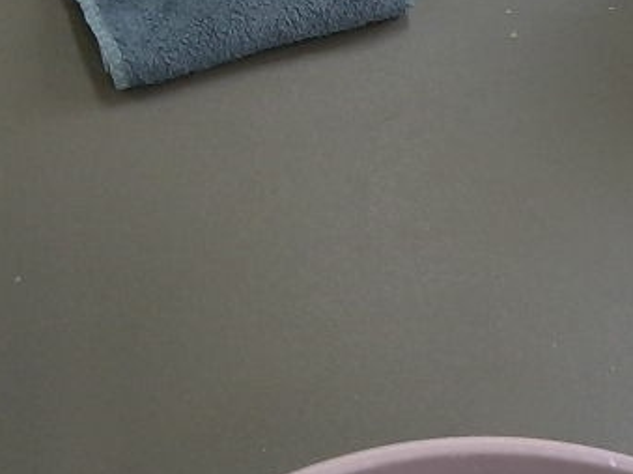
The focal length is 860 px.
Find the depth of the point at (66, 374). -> 269 millimetres.
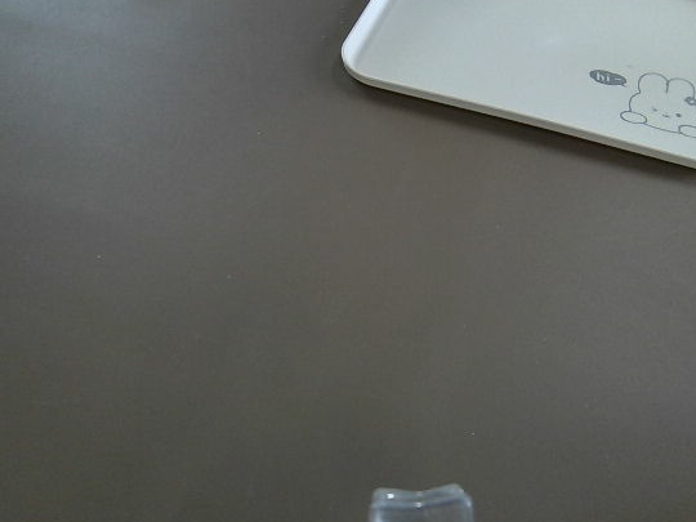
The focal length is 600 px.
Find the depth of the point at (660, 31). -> 483 millimetres.
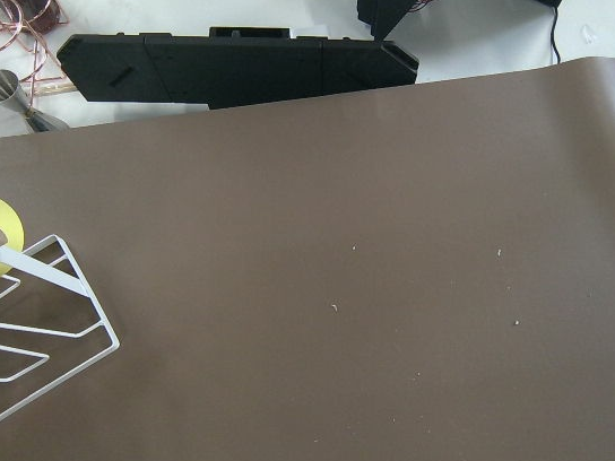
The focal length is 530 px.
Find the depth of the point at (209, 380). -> 495 millimetres.
